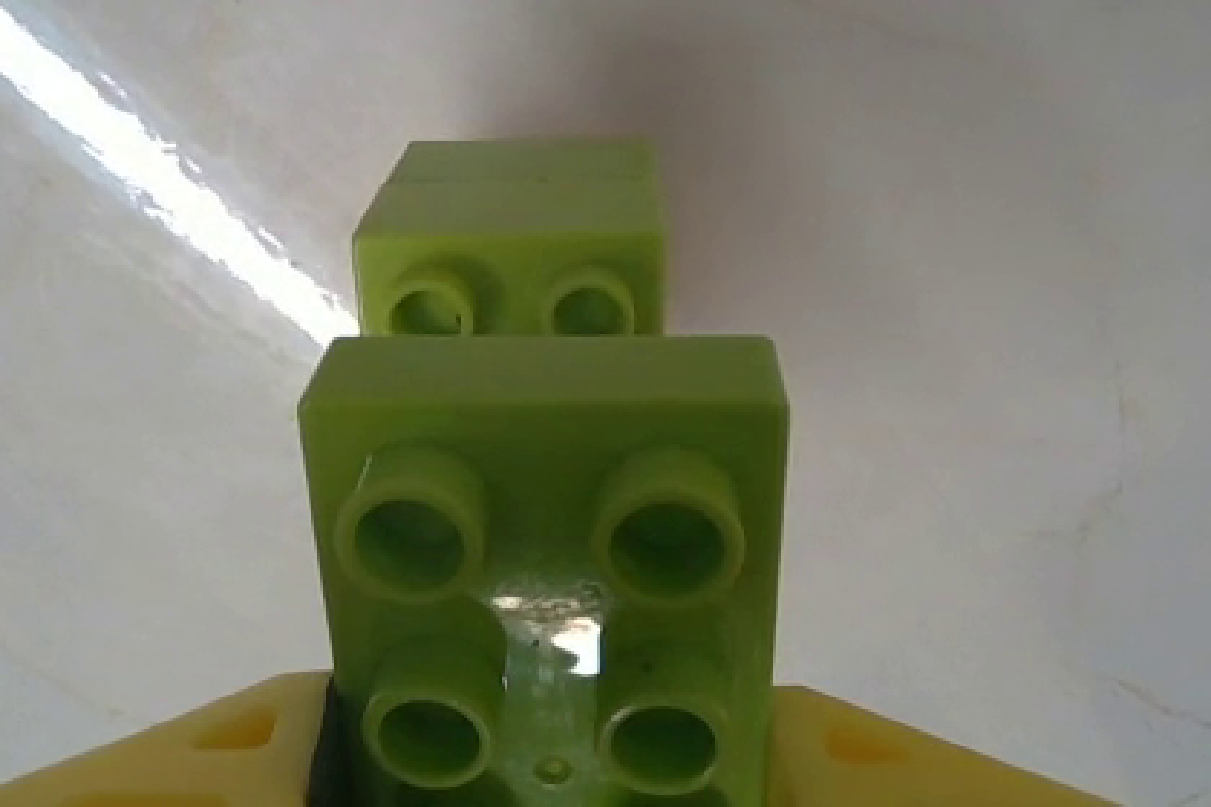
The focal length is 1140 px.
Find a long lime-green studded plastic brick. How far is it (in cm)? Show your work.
Location: (546, 514)
Opposite edges: (338, 678), (768, 678)
Size in the image = 768 - 338 = 430 px
Real size ≈ 3.1 cm
Depth = focal length × real size / size in the image = 1140 × 3.1 / 430 = 8.2 cm
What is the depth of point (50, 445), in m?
0.22
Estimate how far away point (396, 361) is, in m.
0.08
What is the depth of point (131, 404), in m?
0.21
